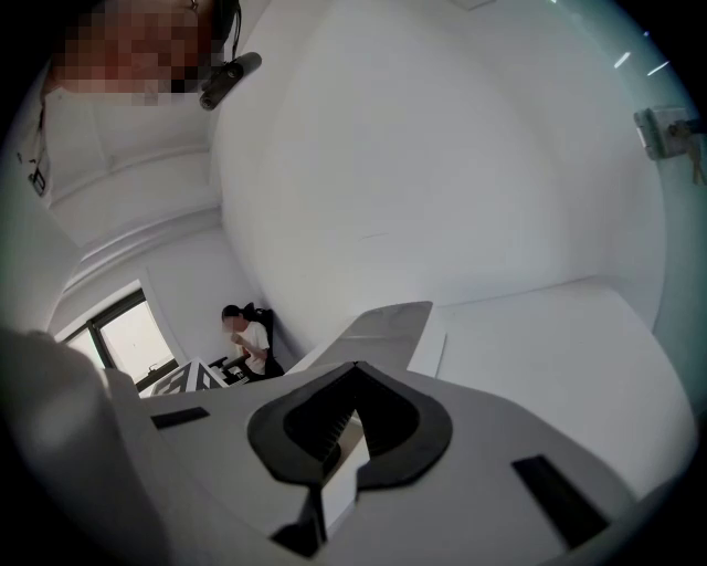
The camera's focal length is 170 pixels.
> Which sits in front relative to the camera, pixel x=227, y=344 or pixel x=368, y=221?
Pixel x=368, y=221.
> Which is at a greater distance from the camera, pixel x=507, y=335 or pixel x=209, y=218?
Pixel x=209, y=218.
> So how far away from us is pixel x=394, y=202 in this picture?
38.5 cm.
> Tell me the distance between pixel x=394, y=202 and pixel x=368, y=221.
9.5 cm.
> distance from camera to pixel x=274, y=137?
51.3 cm.
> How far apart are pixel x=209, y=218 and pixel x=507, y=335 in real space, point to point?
214.3 cm.
